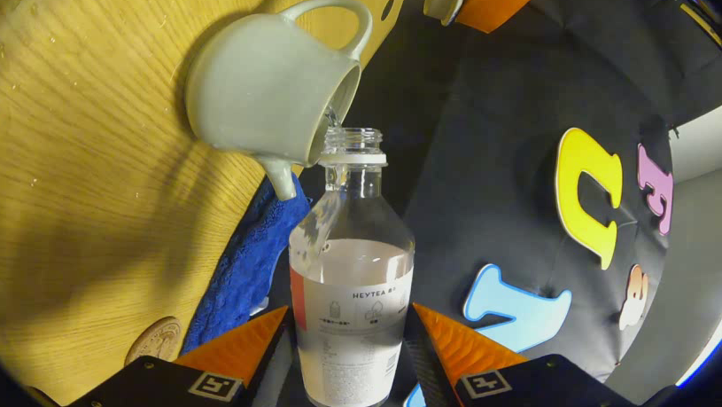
Q1. ok so the spot at pixel (164, 324) and the spot at pixel (201, 337), which one is further away from the camera in this shot
A1. spot at pixel (201, 337)

Q2. Give me the direct distance from the spot at pixel (201, 337) to the spot at pixel (164, 324). (in mm)
A2. 88

Q3. Of the spot at pixel (399, 264) and the spot at pixel (149, 309), which sits deeper in the scene?
A3. spot at pixel (149, 309)

Q4. Camera-to-spot at pixel (549, 160) range (mm)?
A4. 483

Q5. What depth does the camera see the spot at pixel (173, 324) at (mm)?
A5. 185

Q6. Please report the distance between the lens and the spot at pixel (308, 169). (in mm)
A6. 441

